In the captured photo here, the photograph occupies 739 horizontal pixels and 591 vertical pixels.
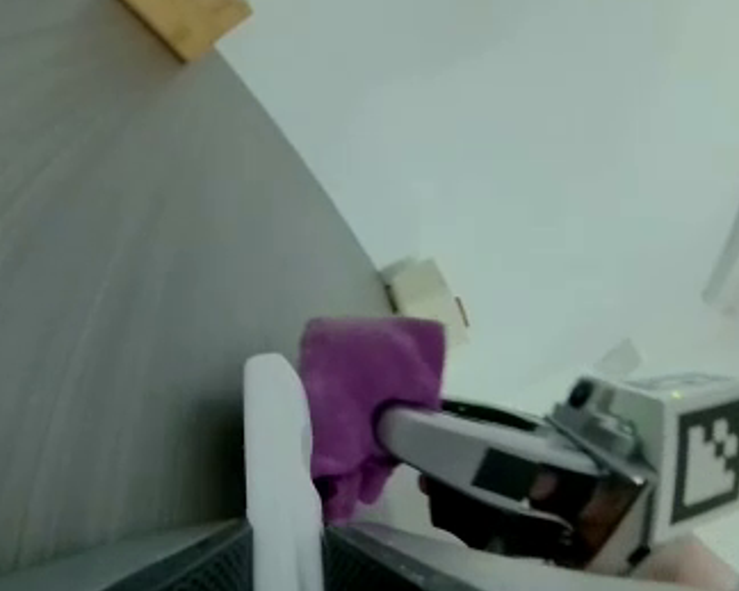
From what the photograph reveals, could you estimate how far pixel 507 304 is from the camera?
1.110 m

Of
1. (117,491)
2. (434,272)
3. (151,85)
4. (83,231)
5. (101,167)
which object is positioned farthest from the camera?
(434,272)

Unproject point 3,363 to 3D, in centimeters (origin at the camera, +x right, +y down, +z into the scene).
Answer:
(-8.6, 1.3, 5.2)

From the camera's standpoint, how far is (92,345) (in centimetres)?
8.0

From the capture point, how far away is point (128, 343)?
94mm

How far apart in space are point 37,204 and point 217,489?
119 millimetres

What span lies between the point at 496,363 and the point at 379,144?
102.5cm

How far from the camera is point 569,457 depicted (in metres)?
0.148

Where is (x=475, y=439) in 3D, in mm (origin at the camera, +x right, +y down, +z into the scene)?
(50, 63, 150)

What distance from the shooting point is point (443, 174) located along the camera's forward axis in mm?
734

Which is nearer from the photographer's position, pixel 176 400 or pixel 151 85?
pixel 176 400

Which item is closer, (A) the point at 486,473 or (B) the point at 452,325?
(A) the point at 486,473

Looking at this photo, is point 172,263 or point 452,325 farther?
point 452,325

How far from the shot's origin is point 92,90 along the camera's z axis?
5.26 inches

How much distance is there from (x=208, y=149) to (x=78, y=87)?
0.116 meters

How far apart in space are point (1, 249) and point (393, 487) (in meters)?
0.308

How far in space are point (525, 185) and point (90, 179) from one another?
86.4cm

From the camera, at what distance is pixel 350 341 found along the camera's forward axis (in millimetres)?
168

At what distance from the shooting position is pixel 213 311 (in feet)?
0.492

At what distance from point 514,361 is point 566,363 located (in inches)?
14.48

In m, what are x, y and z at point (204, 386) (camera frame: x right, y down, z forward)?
(-0.064, 0.035, 0.120)

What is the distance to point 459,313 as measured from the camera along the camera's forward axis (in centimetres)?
79.5

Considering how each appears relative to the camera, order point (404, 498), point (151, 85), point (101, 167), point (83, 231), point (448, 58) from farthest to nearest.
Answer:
point (448, 58)
point (404, 498)
point (151, 85)
point (101, 167)
point (83, 231)
